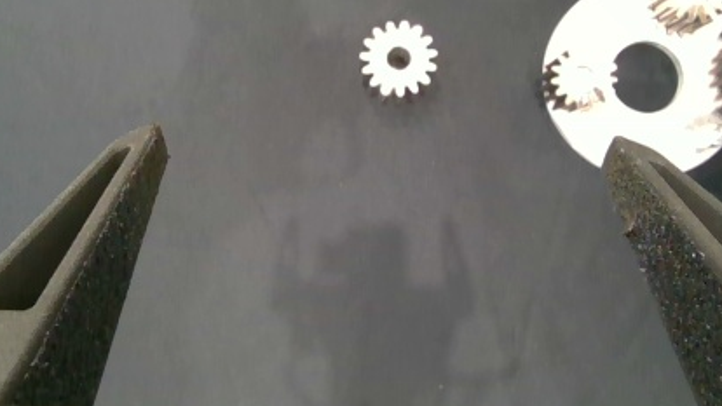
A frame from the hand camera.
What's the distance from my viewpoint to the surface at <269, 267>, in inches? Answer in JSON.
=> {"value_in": 15.4}
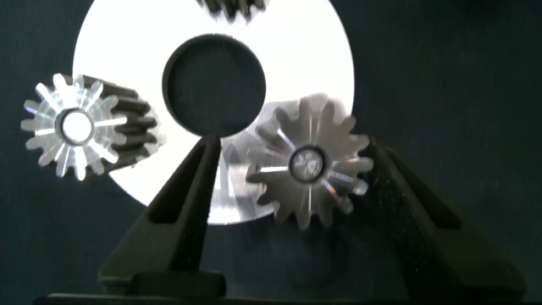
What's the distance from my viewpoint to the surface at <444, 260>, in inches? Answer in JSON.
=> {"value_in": 2.8}
